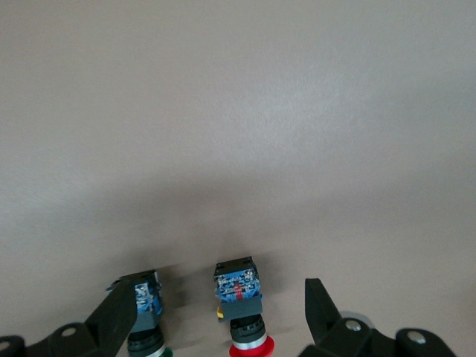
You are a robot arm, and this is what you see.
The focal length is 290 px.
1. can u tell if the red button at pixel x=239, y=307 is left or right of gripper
The red button at pixel x=239, y=307 lies to the gripper's right.
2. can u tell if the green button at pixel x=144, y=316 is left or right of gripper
The green button at pixel x=144, y=316 lies to the gripper's left.
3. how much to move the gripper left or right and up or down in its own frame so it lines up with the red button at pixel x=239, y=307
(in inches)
In the end effector's frame, pointing the fingers straight at the red button at pixel x=239, y=307 calls for a shift of 0.5 in right and 1.9 in down.
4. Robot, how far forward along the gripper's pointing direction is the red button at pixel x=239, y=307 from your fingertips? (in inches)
The axial distance from the jaws to the red button at pixel x=239, y=307 is 2.2 in.
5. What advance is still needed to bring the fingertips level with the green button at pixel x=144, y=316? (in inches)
For the fingertips to be even with the green button at pixel x=144, y=316, the arm must advance 2.3 in.
